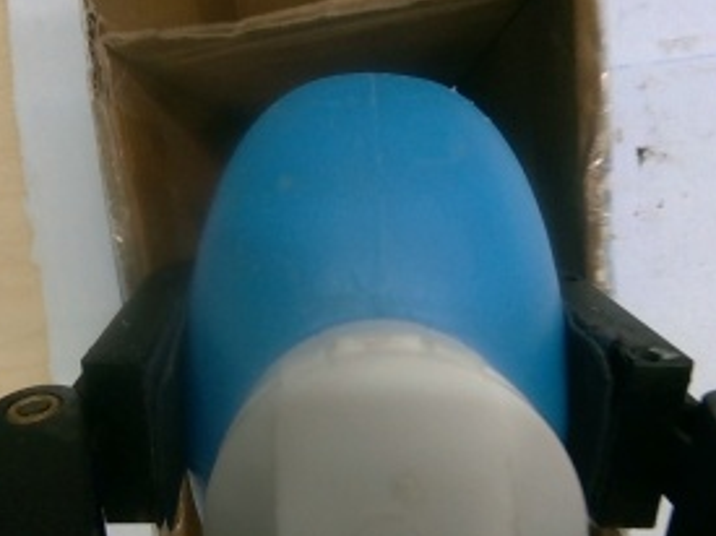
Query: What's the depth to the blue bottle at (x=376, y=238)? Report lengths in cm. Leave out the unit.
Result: 7.6
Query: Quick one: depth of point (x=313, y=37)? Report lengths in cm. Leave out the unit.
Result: 12.3
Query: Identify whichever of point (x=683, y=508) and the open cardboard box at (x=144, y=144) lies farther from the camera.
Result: open cardboard box at (x=144, y=144)
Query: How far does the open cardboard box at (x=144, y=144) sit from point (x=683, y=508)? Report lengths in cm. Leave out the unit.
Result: 11.9
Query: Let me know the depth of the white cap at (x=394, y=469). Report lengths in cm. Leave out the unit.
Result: 5.6
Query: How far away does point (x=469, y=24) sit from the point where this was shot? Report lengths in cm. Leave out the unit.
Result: 13.5
